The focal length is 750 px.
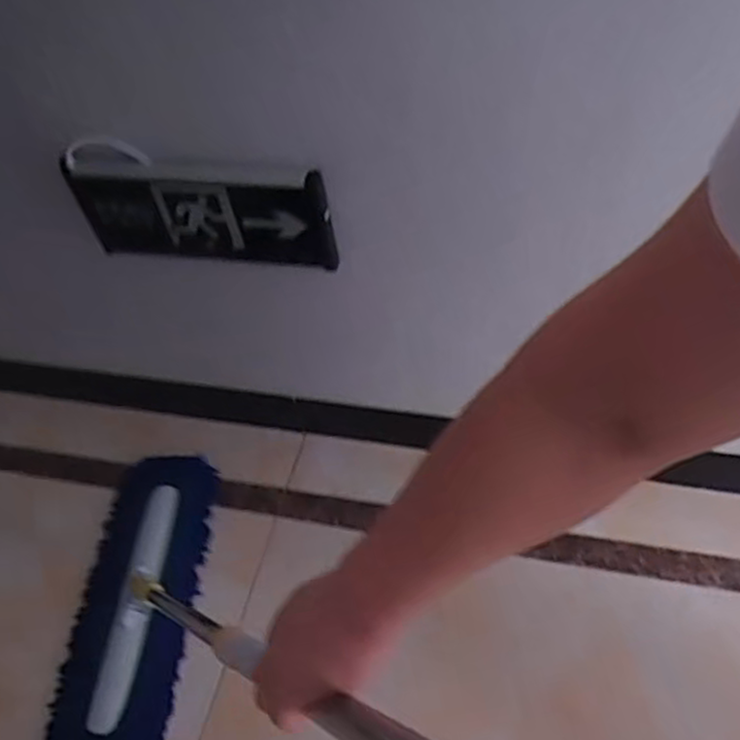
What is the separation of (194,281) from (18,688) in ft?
1.95

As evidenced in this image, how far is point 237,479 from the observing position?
1.21 meters

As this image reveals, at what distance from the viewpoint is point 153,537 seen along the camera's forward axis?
3.666 feet

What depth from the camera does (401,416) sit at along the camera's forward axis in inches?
45.57

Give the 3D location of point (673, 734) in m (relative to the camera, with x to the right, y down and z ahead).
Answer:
(0.387, 0.465, 0.957)

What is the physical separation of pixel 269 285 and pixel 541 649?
61.2 cm

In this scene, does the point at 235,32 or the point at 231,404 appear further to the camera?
the point at 231,404

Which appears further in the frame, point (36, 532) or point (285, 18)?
point (36, 532)

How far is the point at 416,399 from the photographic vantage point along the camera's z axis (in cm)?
112.5

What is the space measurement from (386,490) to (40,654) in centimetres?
54.3

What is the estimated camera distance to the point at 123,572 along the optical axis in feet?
3.62

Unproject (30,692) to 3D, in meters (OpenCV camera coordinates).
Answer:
(-0.454, 0.432, 1.004)

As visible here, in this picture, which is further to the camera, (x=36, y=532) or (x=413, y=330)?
(x=36, y=532)

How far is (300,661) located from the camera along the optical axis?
436 mm

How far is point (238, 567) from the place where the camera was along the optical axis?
1122 millimetres

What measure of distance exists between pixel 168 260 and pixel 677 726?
88.5 centimetres

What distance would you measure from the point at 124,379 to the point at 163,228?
1.306 feet

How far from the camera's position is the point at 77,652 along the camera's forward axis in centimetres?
105.4

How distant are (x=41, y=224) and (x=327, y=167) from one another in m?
0.39

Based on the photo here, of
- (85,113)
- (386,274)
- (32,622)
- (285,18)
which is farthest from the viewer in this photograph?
(32,622)

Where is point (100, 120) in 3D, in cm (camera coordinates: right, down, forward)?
(-28.2, -26.0, 78.4)

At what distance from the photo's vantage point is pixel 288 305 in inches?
39.75

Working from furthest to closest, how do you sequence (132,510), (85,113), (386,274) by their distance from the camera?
(132,510) → (386,274) → (85,113)
